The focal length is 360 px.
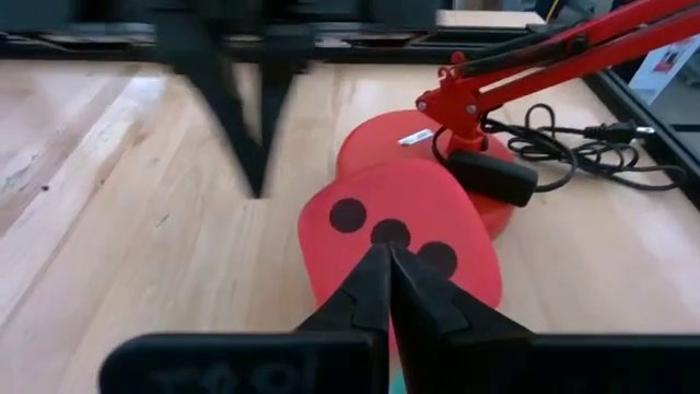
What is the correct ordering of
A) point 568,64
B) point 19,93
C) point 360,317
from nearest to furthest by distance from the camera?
point 360,317
point 568,64
point 19,93

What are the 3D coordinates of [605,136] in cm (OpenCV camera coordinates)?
(23.1, -5.8, 32.6)

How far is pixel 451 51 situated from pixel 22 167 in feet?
1.469

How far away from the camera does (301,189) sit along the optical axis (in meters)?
0.292

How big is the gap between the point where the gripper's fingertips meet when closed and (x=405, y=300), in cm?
2.8

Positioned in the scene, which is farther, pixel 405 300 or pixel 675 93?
pixel 675 93

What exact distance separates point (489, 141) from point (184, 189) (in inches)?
9.98

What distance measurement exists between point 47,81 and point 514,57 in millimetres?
485

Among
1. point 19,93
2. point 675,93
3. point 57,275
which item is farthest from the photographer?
point 675,93

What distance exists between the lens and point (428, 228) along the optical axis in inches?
6.24

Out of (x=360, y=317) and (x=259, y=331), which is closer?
(x=360, y=317)

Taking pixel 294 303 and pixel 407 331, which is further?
pixel 294 303

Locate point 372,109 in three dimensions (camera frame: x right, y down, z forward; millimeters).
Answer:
(18, -93, 372)

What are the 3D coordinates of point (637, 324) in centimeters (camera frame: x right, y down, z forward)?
(17.5, 7.8, 21.9)

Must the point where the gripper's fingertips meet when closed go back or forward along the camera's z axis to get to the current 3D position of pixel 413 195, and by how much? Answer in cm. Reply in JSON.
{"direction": "forward", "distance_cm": 5.3}

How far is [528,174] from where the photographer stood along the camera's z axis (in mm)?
234

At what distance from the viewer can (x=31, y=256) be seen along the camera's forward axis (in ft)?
0.798

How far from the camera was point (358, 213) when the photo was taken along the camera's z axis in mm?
165

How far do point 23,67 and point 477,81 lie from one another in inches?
20.36

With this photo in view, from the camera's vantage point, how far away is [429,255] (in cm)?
15.4

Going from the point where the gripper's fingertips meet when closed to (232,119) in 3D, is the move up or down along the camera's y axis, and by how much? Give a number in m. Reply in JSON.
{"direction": "up", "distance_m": 0.056}

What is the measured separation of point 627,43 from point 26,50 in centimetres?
59.9

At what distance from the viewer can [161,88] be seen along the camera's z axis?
39.5 centimetres

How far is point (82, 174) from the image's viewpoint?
29.9 cm

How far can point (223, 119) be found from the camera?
0.552 ft

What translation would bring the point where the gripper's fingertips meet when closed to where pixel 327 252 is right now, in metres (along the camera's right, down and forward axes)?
(-0.023, 0.006, 0.054)

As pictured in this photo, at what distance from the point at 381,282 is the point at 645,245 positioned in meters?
0.276
